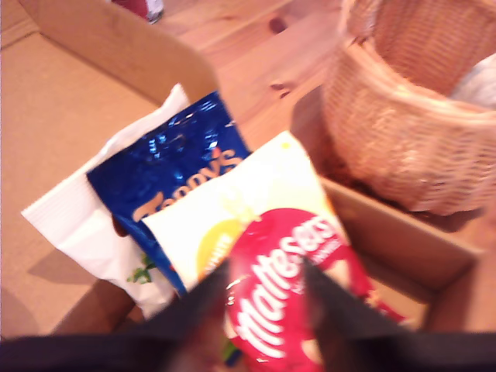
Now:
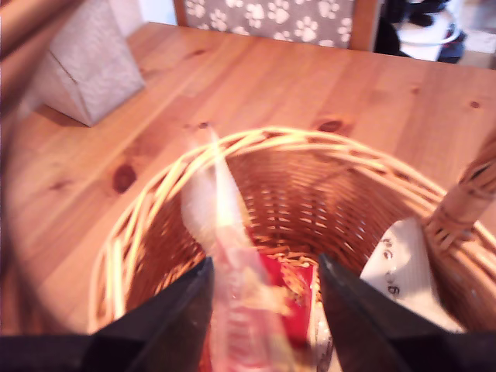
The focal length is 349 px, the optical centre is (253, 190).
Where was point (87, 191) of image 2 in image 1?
[251, 26]
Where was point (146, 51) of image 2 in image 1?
out of view
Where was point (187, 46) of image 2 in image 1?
out of view
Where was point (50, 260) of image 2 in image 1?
[229, 56]
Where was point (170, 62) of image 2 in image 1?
out of view
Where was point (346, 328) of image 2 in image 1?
on the gripper
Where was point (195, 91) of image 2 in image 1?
out of view
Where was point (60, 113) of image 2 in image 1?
out of view
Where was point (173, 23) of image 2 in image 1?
out of view
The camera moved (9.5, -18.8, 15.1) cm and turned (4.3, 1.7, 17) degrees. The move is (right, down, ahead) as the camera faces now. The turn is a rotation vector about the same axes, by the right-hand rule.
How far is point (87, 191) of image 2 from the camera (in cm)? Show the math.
Same point in image 1: (251, 26)
Lens distortion: small
With the camera's turn undone = (251, 26) rotated by (-4.3, -1.7, -17) degrees = (198, 65)
Disparity in y = 65 - 191 = -126 px
Pixels from centre = 65 - 190 = -125 px
Depth = (focal length · move down - pixels from centre · move ahead) / disparity = (349 · (-18.8) - (-125) · 15.1) / (-126) = (-6561.2 - (-1887.5)) / (-126) = -4673.7 / (-126) = 37.1 cm
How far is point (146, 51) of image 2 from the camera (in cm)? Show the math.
Same point in image 1: out of view, so can't triangulate
Depth ≈ 55.5 cm
